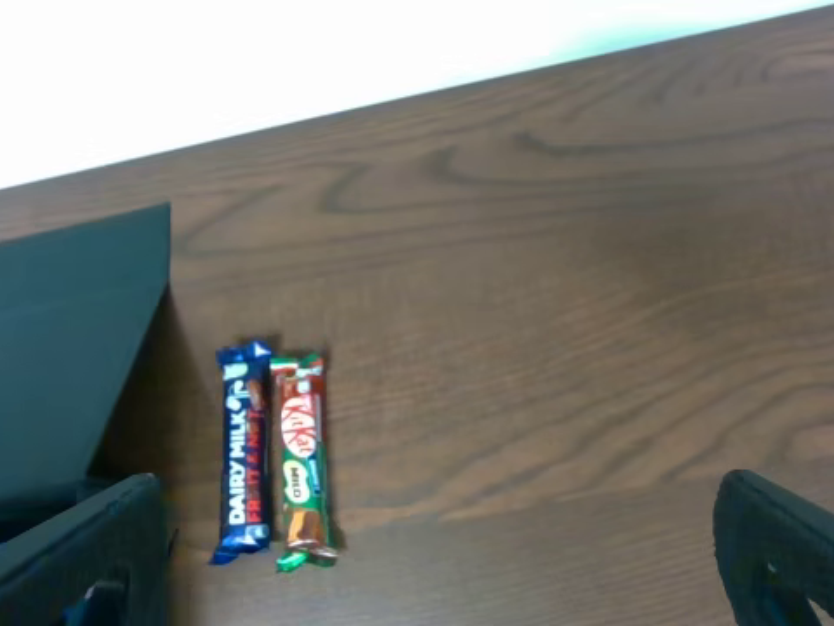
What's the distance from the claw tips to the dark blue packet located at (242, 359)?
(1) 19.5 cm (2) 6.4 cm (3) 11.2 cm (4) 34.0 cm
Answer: 4
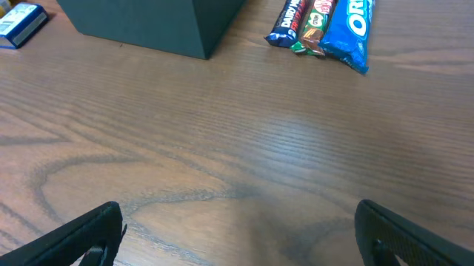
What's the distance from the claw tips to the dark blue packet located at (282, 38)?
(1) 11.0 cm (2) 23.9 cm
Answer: 2
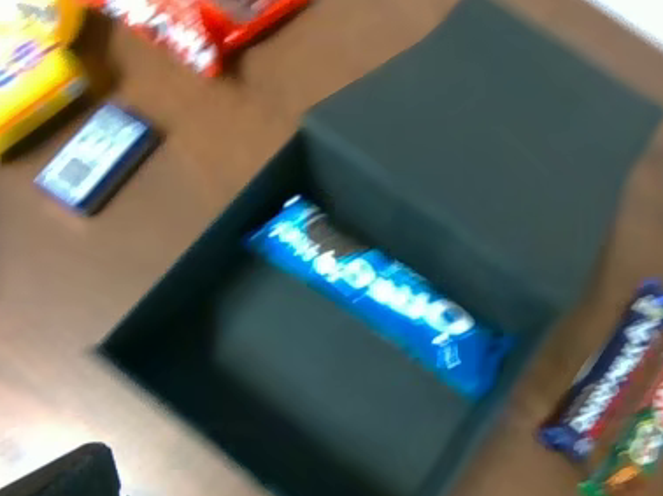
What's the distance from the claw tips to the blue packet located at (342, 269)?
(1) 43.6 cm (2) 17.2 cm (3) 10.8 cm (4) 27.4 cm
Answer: 4
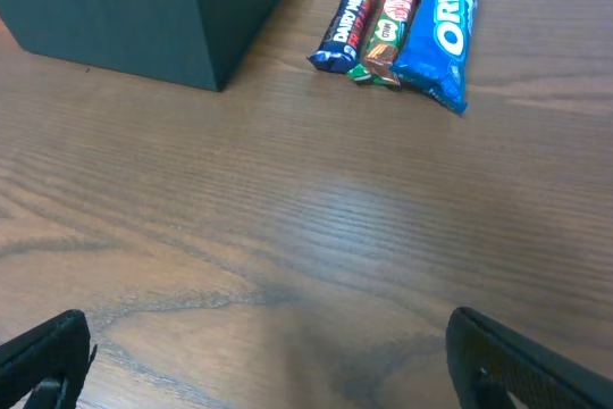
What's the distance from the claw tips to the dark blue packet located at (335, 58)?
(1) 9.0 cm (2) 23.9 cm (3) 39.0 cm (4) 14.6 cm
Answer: 2
